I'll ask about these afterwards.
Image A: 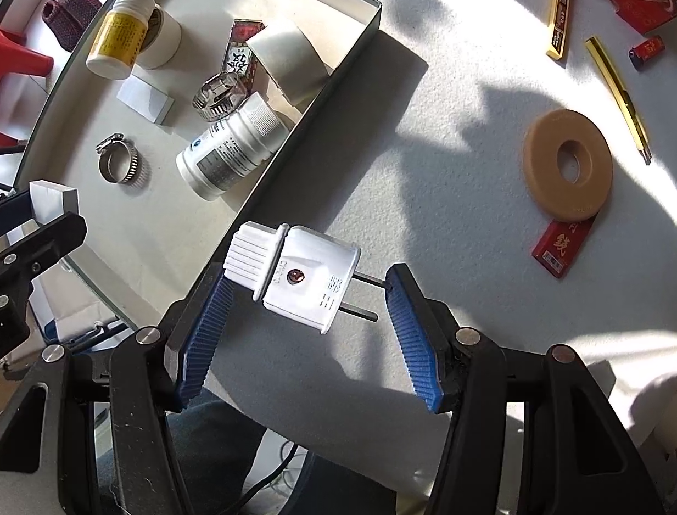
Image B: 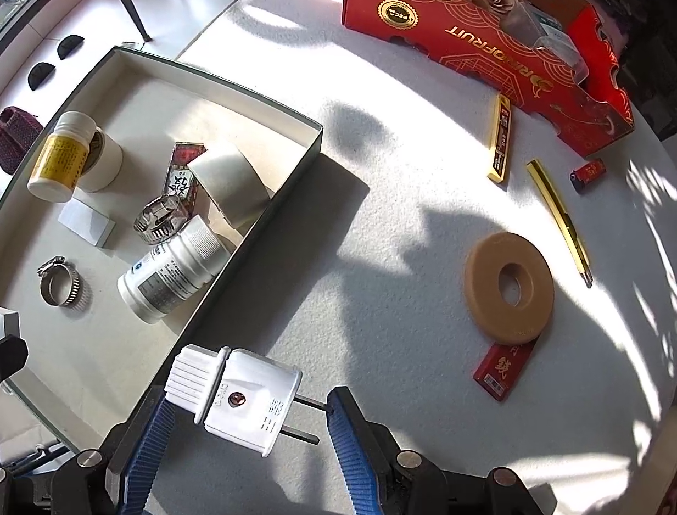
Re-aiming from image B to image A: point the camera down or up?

down

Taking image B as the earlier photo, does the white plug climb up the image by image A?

yes

